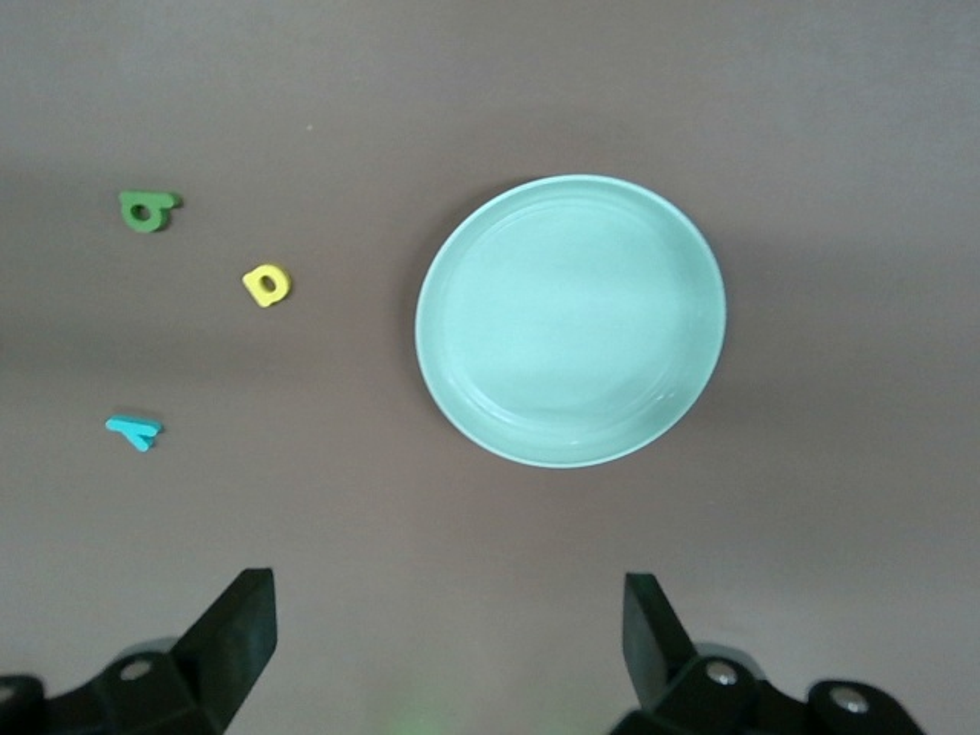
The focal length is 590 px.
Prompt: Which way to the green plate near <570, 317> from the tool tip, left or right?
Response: right

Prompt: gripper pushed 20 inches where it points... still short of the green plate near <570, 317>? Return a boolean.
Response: False

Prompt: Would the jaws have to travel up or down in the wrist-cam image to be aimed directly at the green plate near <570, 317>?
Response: up

